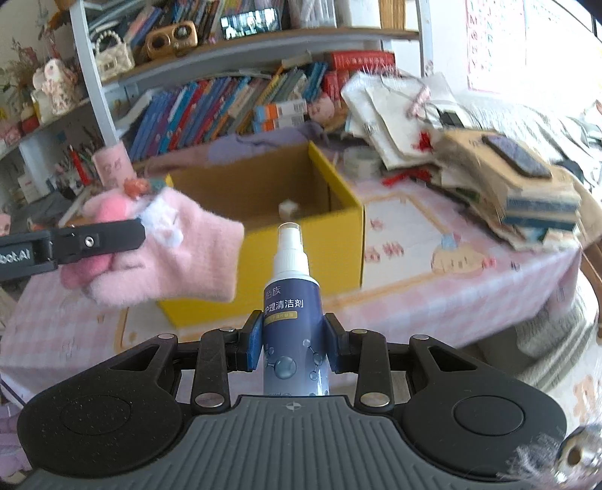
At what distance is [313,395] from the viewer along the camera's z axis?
10.1cm

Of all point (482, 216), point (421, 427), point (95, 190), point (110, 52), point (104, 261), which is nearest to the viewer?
point (421, 427)

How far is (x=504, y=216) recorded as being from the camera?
0.328m

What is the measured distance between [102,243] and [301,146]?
341 millimetres

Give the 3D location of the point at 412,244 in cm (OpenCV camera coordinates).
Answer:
(17.2, -1.0, 37.8)

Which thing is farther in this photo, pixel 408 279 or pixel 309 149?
pixel 309 149

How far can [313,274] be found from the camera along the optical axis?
29.6 centimetres

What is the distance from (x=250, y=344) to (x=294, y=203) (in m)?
0.387

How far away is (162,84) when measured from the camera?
74.2cm

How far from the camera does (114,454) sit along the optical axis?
1.35 inches

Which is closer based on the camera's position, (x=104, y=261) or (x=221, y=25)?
(x=104, y=261)

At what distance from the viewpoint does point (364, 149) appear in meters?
0.555

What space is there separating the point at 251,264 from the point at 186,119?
2.091ft

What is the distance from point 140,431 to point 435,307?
0.327 meters

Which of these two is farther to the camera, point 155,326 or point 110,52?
point 110,52

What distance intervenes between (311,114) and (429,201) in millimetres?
412

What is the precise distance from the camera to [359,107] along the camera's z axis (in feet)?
1.821

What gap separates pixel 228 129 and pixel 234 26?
1.010ft

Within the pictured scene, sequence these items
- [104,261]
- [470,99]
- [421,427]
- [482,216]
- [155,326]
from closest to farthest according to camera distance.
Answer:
[421,427], [104,261], [155,326], [482,216], [470,99]

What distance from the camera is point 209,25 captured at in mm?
547

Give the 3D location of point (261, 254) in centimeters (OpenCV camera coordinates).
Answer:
(-2.9, 0.3, 26.5)

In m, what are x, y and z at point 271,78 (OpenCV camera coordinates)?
(-0.057, -0.480, 0.677)

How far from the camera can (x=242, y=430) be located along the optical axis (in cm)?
4.8
